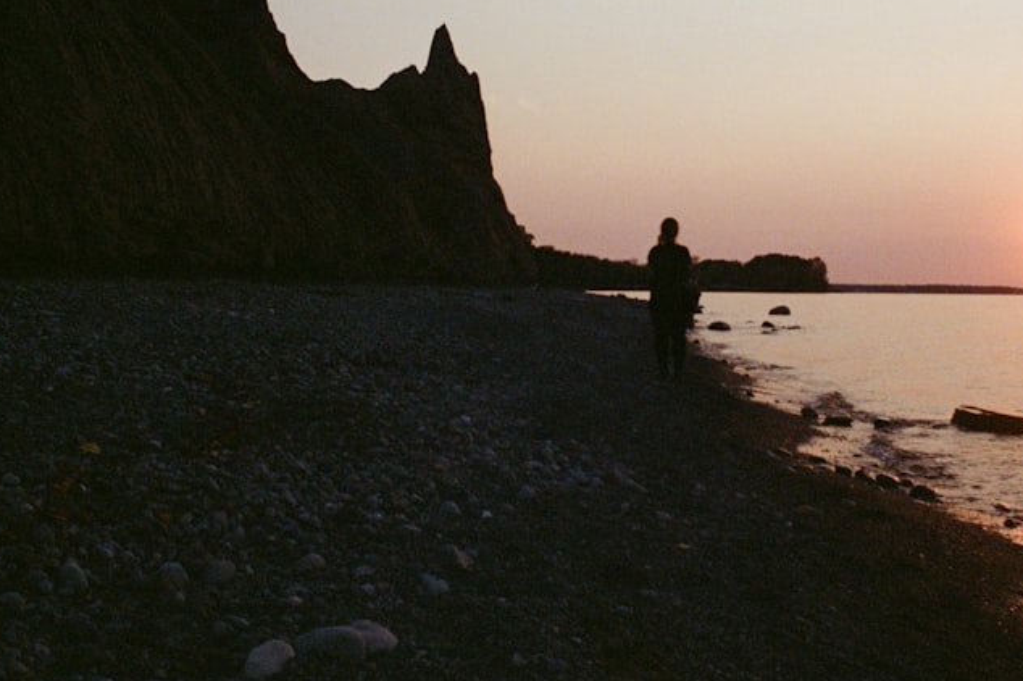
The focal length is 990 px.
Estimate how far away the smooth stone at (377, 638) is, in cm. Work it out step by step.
Endpoints: (350, 624), (397, 645)
Physical size ~ 33.2 cm
Apparent size = sqrt((397 - 350)**2 + (645 - 624)**2) = 51 px
Depth = focal length * physical size / apparent size = 990 * 33.2 / 51 = 644.5 cm
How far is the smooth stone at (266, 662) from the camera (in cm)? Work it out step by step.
Endpoints: (244, 672), (292, 646)
Physical size ~ 32.6 cm
Apparent size = sqrt((292 - 244)**2 + (672 - 646)**2) = 55 px
Depth = focal length * physical size / apparent size = 990 * 32.6 / 55 = 586.8 cm
